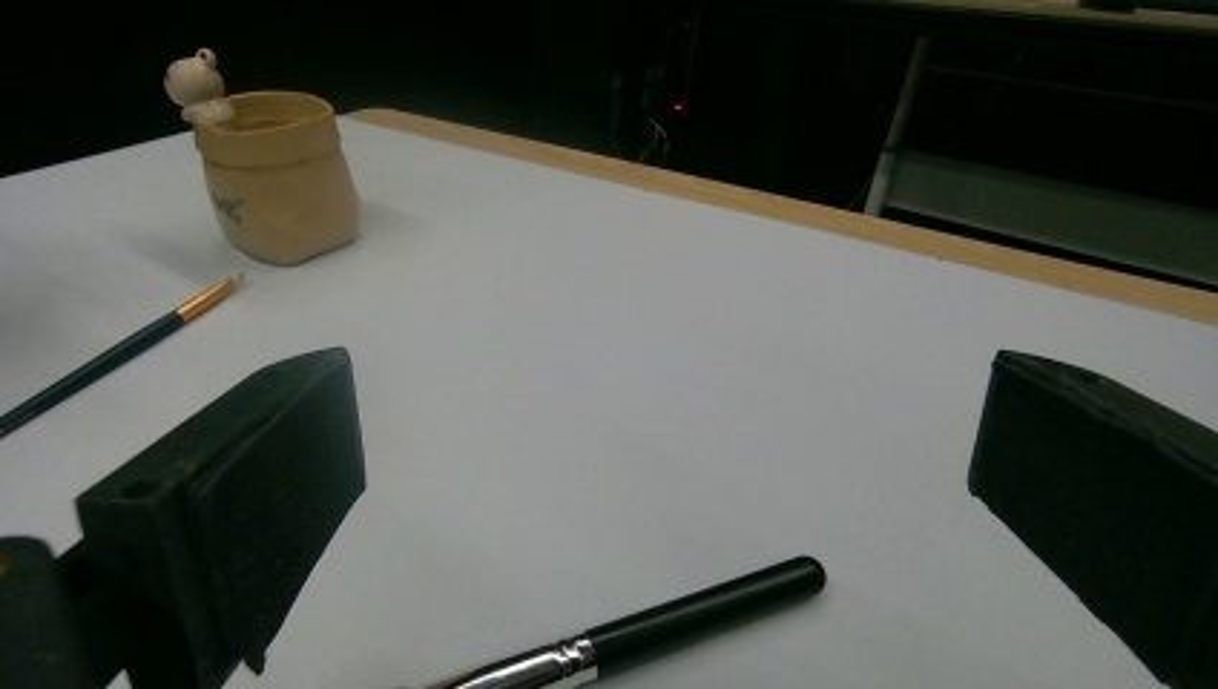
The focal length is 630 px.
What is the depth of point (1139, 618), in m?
0.067
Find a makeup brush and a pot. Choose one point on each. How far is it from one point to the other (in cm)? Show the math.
Makeup brush: pixel (647, 633), depth ≈ 16.3 cm
Pot: pixel (277, 176), depth ≈ 32.0 cm
Offset across the image ≈ 24.4 cm
Depth offset = 32.0 − 16.3 = 15.7 cm
Straight-line distance = √(offset across the image² + depth offset²) = √(24.4² + 15.7²) = 29.0 cm
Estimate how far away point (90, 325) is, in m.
0.295
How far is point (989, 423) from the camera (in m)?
0.086
